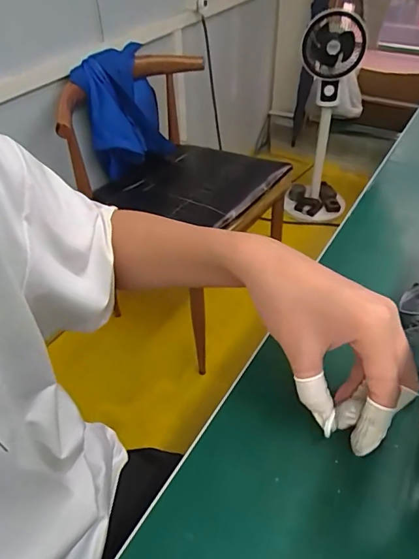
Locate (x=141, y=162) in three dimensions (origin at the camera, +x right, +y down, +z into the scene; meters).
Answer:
(-0.201, -0.348, 1.312)

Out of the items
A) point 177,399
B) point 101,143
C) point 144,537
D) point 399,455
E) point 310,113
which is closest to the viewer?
point 144,537

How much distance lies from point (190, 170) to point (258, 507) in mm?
1129

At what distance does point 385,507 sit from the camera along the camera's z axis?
307mm

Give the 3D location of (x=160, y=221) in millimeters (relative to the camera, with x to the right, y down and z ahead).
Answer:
(-47, -56, 427)

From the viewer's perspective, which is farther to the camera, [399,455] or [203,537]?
[399,455]

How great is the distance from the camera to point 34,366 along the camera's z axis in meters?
0.361

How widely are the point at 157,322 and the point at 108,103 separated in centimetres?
70.9

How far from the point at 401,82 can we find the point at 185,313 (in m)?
1.445

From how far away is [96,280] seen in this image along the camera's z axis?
0.417m

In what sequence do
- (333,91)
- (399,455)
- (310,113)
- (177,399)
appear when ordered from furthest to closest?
(310,113)
(333,91)
(177,399)
(399,455)

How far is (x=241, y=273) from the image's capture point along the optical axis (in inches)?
12.51

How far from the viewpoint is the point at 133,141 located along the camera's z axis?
1292 millimetres

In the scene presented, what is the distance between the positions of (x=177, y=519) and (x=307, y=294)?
16.7 cm

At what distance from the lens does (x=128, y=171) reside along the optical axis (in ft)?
4.335

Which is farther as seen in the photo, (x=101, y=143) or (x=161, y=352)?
(x=161, y=352)

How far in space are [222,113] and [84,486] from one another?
231.1cm

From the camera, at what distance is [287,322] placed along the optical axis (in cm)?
29.8

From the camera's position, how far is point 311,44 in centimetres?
162.3

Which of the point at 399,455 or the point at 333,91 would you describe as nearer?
the point at 399,455

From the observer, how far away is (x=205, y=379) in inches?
53.61

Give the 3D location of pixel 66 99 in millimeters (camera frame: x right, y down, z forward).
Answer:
(-343, -433, 1058)

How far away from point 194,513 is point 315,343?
0.135 m
